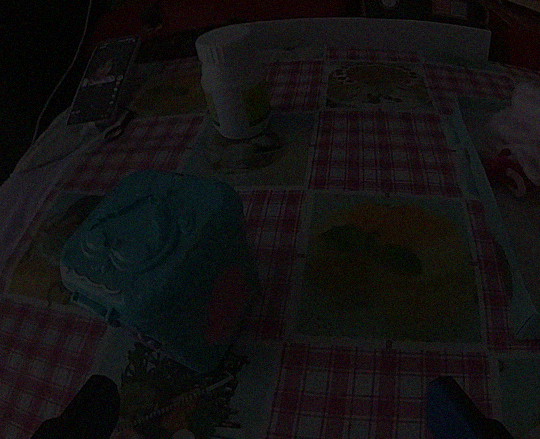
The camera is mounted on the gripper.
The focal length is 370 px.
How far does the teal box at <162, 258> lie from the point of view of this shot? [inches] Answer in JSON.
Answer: {"answer_in": 5.8}
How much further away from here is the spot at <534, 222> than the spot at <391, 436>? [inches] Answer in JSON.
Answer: {"answer_in": 2.9}
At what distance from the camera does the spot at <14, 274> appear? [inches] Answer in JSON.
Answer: {"answer_in": 10.7}
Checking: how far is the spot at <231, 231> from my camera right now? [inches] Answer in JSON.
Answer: {"answer_in": 6.6}
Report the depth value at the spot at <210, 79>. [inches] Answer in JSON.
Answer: {"answer_in": 12.1}
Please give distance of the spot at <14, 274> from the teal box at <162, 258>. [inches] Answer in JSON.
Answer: {"answer_in": 8.7}
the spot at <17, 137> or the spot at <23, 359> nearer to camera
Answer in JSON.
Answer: {"answer": "spot at <23, 359>"}
